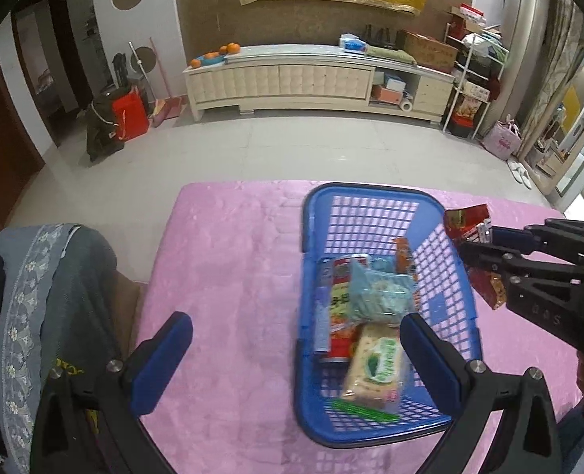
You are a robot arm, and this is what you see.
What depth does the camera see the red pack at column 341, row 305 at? about 27.8cm
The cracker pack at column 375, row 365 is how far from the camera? about 21.0cm
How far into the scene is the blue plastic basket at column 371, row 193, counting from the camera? about 26.8cm
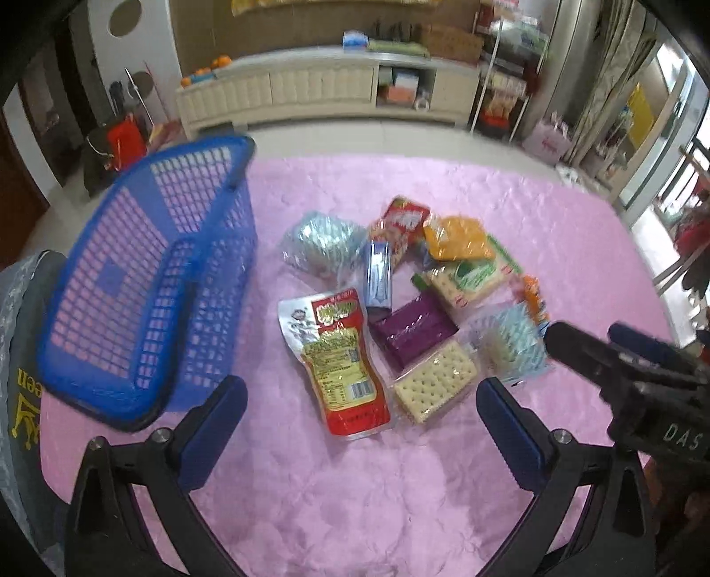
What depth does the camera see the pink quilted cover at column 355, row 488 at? about 18.1cm
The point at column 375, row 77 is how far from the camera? about 102.4cm
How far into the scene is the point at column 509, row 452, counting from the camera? about 7.3cm
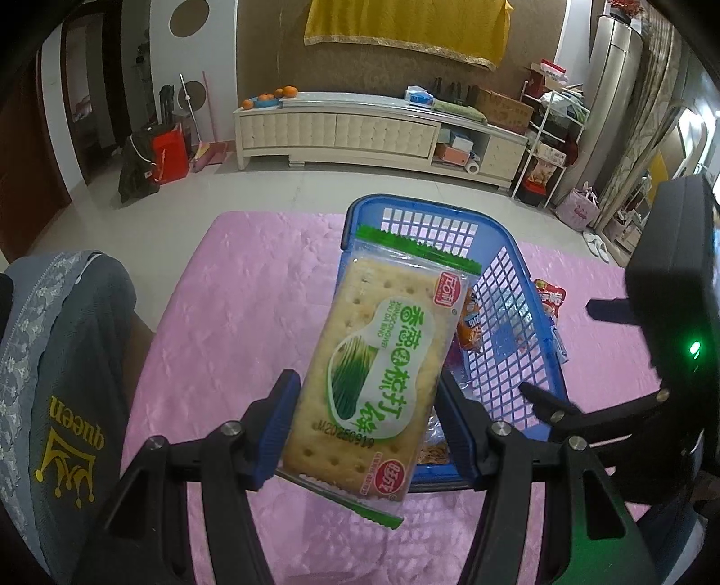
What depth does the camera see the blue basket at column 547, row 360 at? about 17.6cm
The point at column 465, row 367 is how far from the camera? about 28.4cm
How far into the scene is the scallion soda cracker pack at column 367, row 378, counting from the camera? about 10.7cm
